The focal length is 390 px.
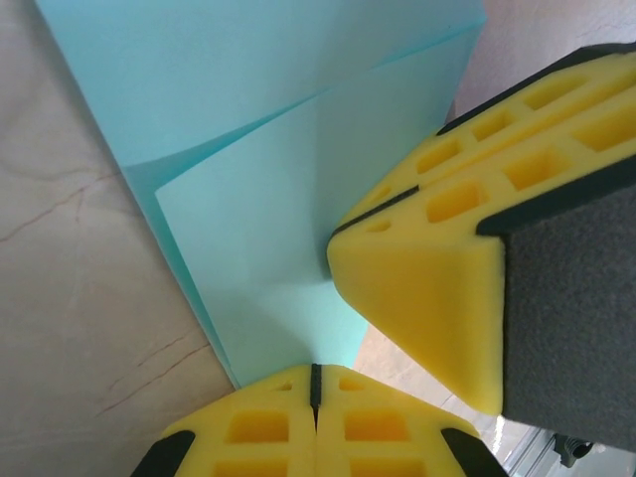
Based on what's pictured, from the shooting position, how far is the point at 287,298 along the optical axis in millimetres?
80

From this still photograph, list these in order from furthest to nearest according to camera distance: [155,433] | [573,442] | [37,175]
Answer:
1. [573,442]
2. [155,433]
3. [37,175]

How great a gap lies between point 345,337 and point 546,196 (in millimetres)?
59

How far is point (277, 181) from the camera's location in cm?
7.2

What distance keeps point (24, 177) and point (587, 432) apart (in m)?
0.09

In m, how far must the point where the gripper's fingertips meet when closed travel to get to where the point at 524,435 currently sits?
0.19

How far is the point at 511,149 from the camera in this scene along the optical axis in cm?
6.5

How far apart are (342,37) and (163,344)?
0.07m

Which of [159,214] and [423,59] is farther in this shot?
[423,59]

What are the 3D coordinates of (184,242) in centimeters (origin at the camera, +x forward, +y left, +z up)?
(6.3, 2.1, -0.1)

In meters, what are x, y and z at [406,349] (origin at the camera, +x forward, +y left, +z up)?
(0.073, -0.018, -0.020)

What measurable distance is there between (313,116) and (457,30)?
0.155ft

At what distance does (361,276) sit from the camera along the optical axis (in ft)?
0.24

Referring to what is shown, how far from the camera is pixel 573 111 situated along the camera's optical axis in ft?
0.21

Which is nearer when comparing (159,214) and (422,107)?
(159,214)

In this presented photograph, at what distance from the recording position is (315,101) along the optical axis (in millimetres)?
72

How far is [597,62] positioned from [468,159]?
0.03 metres

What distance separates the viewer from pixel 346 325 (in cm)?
9.4

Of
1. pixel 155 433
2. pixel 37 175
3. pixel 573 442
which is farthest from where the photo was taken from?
pixel 573 442

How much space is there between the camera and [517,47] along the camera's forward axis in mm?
113

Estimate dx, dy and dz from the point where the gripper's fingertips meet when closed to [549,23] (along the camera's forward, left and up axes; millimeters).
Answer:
(28, -73, 103)

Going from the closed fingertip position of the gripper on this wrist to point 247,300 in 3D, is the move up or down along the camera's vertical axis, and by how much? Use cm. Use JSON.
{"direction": "up", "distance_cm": 2.4}

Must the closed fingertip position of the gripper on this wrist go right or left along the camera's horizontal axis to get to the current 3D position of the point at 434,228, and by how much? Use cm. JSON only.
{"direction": "right", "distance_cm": 1.8}

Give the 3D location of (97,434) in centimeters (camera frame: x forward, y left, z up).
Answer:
(6.5, 3.6, -3.3)

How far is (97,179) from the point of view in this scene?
55 millimetres

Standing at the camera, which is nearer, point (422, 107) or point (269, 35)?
point (269, 35)

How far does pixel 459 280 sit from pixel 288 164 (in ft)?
0.12
